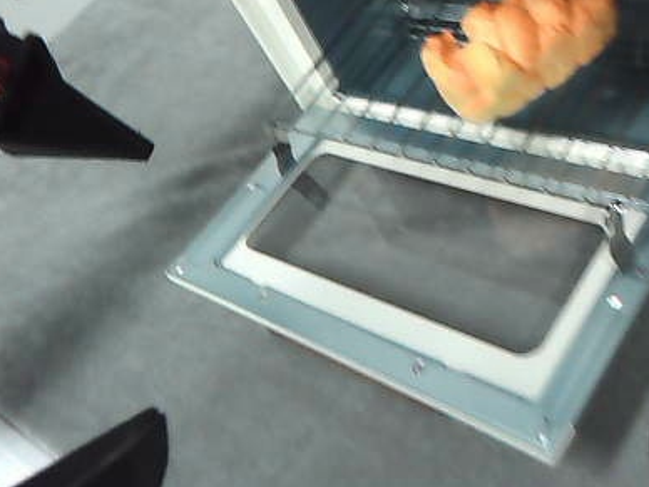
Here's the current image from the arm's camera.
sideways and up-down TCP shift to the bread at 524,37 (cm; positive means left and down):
-5.9, -3.3
